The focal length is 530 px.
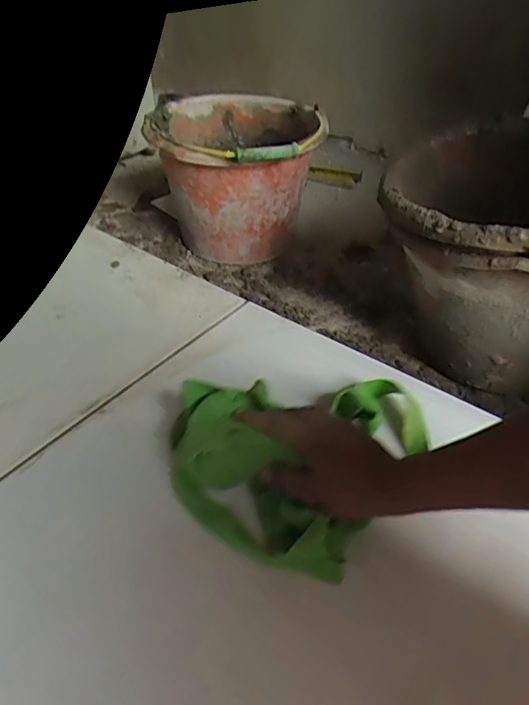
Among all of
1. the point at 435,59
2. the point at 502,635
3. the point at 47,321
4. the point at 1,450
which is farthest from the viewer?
the point at 435,59

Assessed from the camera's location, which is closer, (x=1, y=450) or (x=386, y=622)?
(x=386, y=622)

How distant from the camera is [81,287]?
72.6 cm

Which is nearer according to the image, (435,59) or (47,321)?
(47,321)

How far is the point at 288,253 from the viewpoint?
2.905 feet

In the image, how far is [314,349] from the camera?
2.089 ft

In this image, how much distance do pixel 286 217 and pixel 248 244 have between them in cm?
7.2

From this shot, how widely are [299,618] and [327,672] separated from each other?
0.139 ft

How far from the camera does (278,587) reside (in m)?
0.428

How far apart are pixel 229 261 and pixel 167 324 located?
22.6 centimetres

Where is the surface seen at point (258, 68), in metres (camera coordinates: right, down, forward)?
(-0.016, -0.733, 1.374)

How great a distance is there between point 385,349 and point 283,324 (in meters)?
0.144

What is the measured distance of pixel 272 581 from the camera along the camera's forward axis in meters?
0.430

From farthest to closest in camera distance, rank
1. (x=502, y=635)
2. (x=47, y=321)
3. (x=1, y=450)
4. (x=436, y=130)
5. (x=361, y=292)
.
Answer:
(x=436, y=130) → (x=361, y=292) → (x=47, y=321) → (x=1, y=450) → (x=502, y=635)

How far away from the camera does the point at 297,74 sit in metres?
1.318

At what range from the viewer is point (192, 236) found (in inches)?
34.16

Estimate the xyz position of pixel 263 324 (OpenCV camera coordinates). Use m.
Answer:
(-0.001, -0.035, 0.667)

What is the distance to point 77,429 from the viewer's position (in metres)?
0.535

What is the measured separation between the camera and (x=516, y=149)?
25.75 inches

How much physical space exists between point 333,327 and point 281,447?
1.070 feet

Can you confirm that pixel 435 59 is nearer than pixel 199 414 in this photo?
No

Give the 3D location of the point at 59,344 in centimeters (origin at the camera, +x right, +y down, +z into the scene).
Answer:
(-25.0, -1.0, 64.8)

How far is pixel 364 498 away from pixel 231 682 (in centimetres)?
17.0
